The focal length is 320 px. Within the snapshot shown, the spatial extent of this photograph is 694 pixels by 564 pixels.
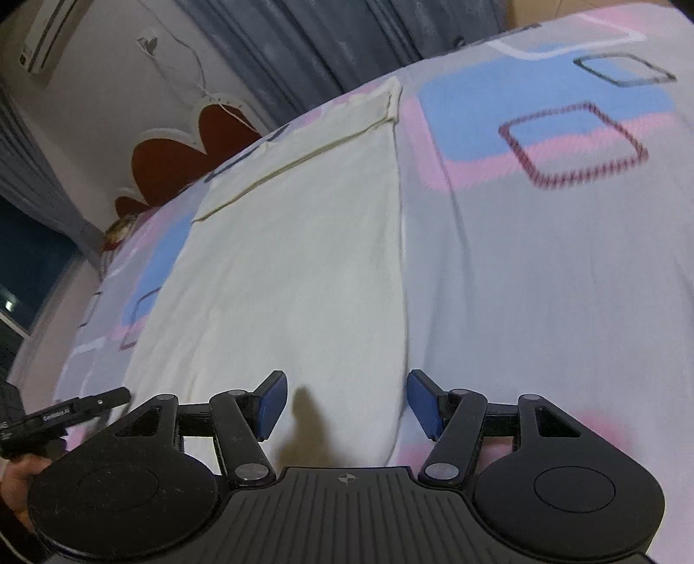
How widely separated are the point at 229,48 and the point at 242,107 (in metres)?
0.347

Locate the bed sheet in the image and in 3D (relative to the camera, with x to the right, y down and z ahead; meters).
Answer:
(541, 269), at (0.134, -0.022, 0.190)

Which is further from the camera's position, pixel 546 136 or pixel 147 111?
pixel 147 111

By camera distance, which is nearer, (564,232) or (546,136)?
(564,232)

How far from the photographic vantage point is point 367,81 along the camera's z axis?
4.007ft

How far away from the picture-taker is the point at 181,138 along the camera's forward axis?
1518 mm

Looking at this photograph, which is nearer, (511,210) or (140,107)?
(511,210)

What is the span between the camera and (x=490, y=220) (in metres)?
0.234

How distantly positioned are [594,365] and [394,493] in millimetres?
157

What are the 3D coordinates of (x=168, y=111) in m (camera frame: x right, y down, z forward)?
(-1.020, -1.091, 1.406)

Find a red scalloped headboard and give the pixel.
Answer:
[182, 152]

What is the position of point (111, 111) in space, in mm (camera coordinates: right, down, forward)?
(-1481, -1198, 1361)

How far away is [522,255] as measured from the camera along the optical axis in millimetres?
204

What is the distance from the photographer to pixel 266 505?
1.90 inches

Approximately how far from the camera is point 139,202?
1874 millimetres

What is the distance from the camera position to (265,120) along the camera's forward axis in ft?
4.742

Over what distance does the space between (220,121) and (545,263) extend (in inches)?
69.03

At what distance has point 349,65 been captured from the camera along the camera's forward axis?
1.158 metres

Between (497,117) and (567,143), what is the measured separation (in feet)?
0.331
